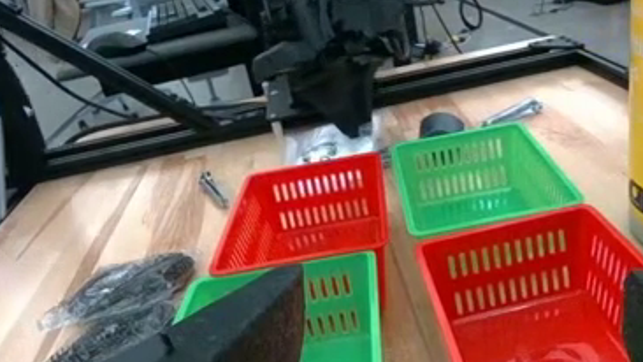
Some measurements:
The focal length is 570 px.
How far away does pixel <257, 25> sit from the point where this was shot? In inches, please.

About 45.6 in

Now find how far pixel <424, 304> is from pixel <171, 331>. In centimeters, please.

About 31.7 cm

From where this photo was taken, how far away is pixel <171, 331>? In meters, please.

About 0.081 m

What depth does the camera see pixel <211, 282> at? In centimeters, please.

About 35.4 cm

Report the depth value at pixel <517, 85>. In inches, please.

About 28.6 in

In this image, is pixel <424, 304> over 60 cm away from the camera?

No

